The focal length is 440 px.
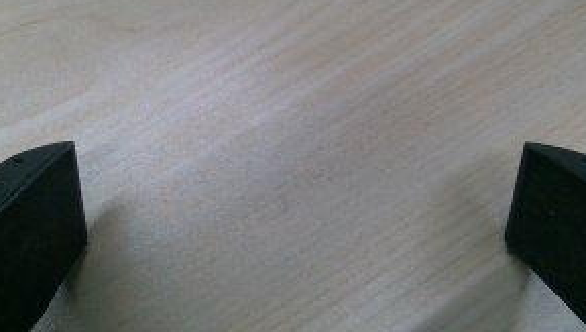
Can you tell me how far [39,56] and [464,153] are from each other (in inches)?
5.71

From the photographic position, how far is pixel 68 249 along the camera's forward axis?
0.090 metres

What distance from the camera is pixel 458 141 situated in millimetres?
145

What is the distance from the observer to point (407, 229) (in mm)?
132

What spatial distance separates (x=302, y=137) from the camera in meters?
0.140

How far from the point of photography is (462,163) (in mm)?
142

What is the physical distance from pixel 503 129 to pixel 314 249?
0.074 meters

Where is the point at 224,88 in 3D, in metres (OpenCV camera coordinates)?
(-0.023, -0.026, 0.145)

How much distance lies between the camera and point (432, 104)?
0.488ft

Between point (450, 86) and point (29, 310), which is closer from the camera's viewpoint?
point (29, 310)

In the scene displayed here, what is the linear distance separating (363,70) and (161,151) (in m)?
0.072

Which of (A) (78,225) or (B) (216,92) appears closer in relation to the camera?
(A) (78,225)

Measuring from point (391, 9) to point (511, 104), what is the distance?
0.175 feet

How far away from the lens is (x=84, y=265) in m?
0.102

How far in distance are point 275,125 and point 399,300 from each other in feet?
0.204

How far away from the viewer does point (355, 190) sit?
135 mm

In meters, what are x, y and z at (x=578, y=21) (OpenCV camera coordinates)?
(0.105, -0.054, 0.168)

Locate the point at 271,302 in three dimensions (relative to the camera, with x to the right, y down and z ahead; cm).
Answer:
(-0.6, 3.6, 12.1)

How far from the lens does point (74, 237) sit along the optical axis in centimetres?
9.2

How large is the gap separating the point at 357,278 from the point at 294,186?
31 mm
